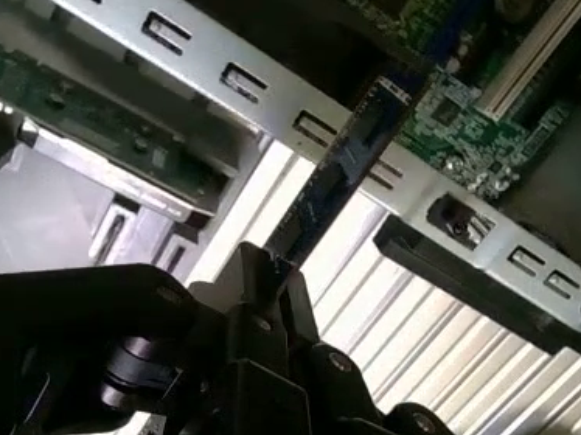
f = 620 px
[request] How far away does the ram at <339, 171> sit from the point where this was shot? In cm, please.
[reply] approx. 14.2 cm
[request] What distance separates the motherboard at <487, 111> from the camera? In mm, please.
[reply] approx. 301 mm
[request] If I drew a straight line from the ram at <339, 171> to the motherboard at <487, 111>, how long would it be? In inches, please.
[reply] approx. 7.8 in
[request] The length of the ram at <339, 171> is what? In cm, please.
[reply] approx. 5.3 cm
